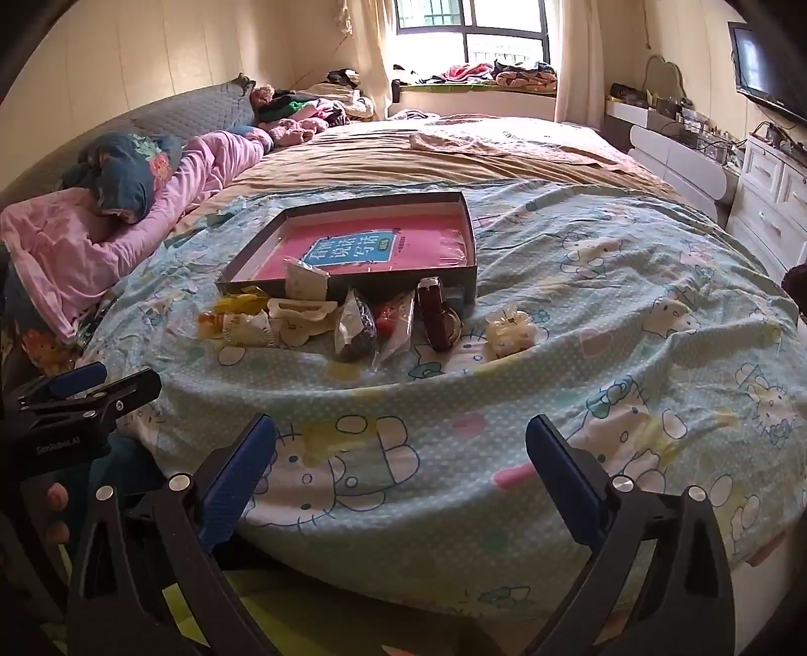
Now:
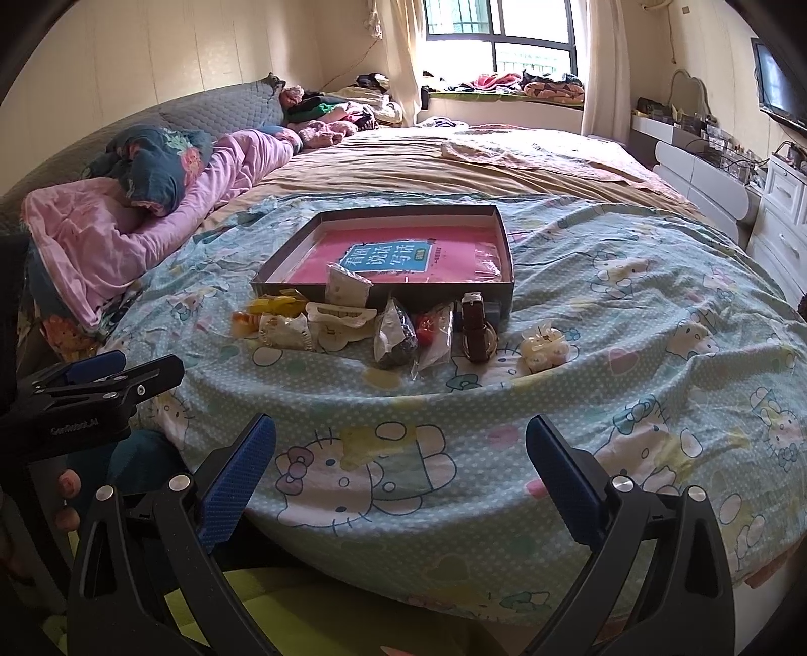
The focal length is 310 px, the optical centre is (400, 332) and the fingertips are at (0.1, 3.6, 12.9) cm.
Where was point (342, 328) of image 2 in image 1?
[303, 323]
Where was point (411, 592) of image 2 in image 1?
[386, 590]
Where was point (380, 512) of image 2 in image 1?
[344, 509]
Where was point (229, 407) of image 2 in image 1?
[196, 409]
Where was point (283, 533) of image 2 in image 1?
[253, 533]
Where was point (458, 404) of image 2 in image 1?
[419, 394]
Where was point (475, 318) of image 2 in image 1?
[432, 304]
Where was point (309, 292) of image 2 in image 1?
[270, 288]
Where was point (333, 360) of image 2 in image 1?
[294, 355]
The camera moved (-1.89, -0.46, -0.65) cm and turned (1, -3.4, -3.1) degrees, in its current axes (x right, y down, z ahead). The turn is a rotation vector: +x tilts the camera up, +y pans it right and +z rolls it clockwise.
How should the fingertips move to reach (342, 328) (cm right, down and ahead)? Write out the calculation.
In image 1: (303, 323)
Lens distortion: too large to triangulate
Depth ≈ 29.5 cm
Right of the camera = (x - centre x) × depth / focal length = (342 - 400) × 29.5 / 310 = -5.5 cm
Down from the camera = (y - centre y) × depth / focal length = (328 - 332) × 29.5 / 310 = -0.4 cm
Offset = (right, down, depth) - fingertips = (-5.5, -0.4, 29.5) - (0.1, 3.6, 12.9) = (-5.6, -4.0, 16.6) cm
If I closed now, would that point be between the fingertips? no
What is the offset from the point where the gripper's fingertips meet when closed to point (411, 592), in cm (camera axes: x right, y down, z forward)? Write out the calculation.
In image 1: (386, 590)
Lens distortion: too large to triangulate
Depth ≈ 15.3 cm
Right of the camera ≈ 0.7 cm
Down from the camera ≈ 17.4 cm
Offset = (right, down, depth) - fingertips = (0.7, 17.4, 15.3) - (0.1, 3.6, 12.9) = (0.6, 13.8, 2.4) cm
If I closed now, would that point be between the fingertips? no
